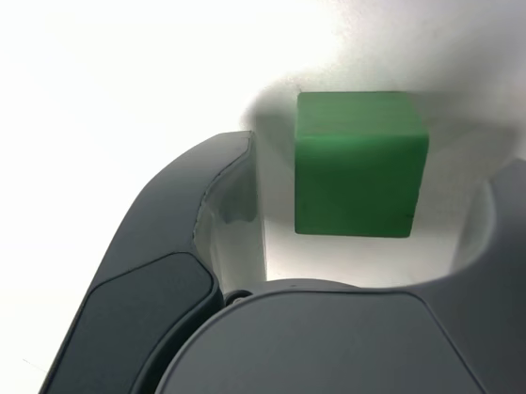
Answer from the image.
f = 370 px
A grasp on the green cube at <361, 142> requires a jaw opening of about 3.7 cm.
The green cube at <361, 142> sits 10.4 cm from the camera.
